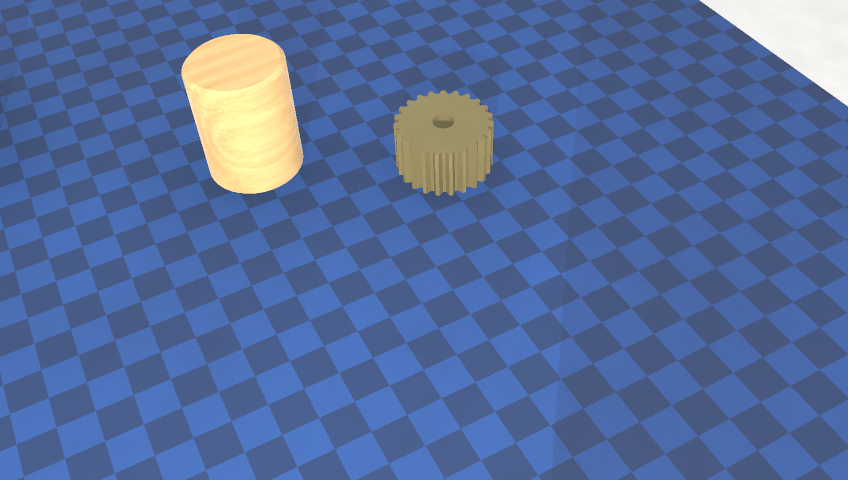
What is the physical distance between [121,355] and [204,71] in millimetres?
97

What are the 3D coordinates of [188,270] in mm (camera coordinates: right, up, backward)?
(-80, -10, -293)

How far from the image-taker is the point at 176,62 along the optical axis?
374 millimetres

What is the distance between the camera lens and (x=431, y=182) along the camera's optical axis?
0.312m

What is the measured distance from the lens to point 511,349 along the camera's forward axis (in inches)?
10.48

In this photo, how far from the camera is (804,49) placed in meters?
1.564

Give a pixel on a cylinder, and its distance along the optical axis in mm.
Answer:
(244,112), 288 mm

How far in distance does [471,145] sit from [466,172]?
0.041 feet

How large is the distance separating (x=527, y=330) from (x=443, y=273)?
36 mm

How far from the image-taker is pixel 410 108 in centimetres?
31.6

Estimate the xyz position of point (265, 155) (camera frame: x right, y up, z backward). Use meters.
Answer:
(-0.056, 0.030, -0.304)

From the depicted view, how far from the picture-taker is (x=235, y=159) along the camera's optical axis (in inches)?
11.92

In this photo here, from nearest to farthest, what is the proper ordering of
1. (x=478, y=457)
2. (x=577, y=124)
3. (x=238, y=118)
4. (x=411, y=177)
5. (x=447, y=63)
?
(x=478, y=457)
(x=238, y=118)
(x=411, y=177)
(x=577, y=124)
(x=447, y=63)

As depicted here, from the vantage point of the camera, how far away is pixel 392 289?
284mm

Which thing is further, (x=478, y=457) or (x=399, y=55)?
(x=399, y=55)

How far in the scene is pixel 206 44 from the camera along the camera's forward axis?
0.986 feet

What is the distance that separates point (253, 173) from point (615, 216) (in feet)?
0.424

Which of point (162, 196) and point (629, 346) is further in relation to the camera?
point (162, 196)
